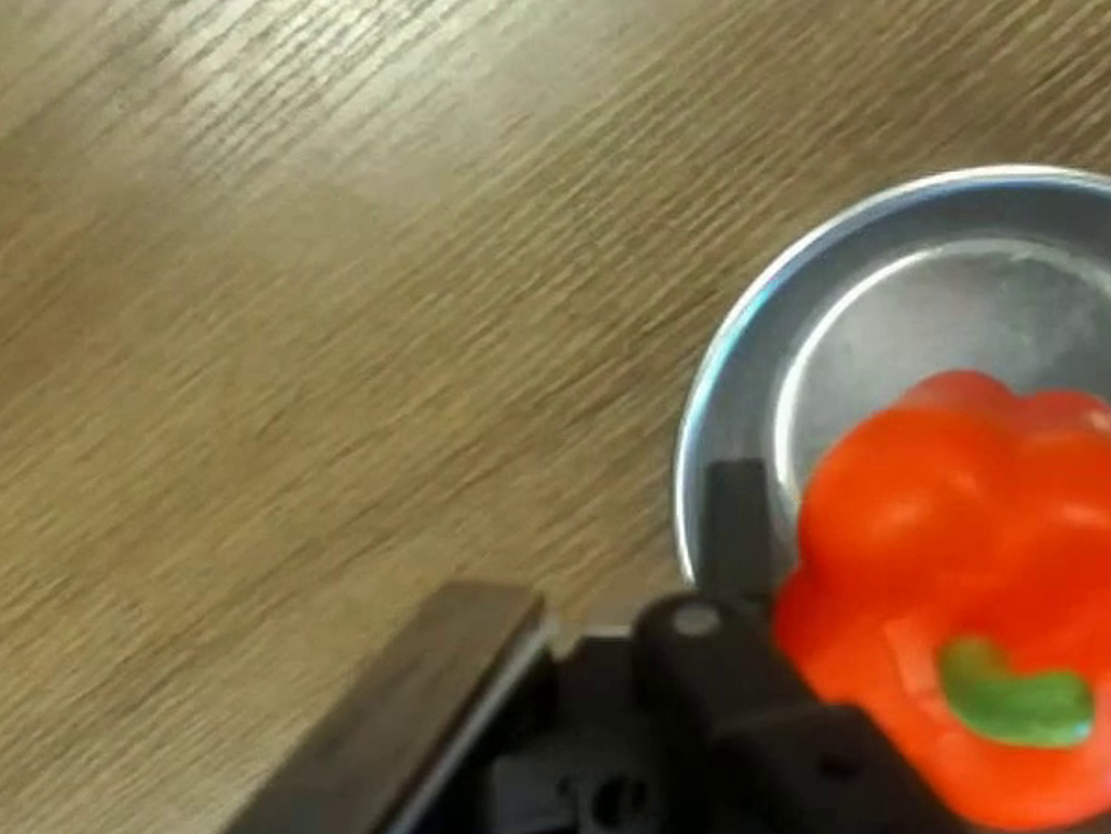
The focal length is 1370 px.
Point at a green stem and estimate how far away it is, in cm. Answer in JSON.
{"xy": [1018, 706], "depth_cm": 14.0}
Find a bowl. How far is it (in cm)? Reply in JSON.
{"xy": [1018, 293], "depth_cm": 28.2}
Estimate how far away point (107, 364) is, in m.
0.305
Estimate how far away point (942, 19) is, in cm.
27.4
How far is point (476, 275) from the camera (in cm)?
29.3
